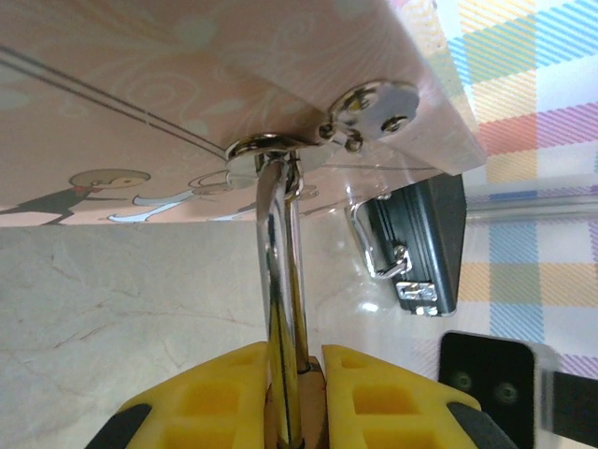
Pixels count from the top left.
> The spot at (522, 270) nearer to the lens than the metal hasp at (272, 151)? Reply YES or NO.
NO
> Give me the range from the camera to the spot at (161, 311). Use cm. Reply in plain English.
The spot at (161, 311) is at a depth of 15.9 centimeters.
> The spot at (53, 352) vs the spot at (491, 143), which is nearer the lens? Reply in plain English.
Of the spot at (491, 143) and the spot at (53, 352), the one nearer the lens is the spot at (53, 352).
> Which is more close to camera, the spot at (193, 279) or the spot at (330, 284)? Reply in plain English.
Weighing the spot at (193, 279) against the spot at (330, 284) for camera distance, the nearer is the spot at (193, 279).
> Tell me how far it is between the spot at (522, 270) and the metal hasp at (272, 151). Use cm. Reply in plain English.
The segment joining the spot at (522, 270) and the metal hasp at (272, 151) has a length of 82.5 centimeters.
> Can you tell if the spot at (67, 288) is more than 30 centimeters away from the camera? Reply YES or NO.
NO
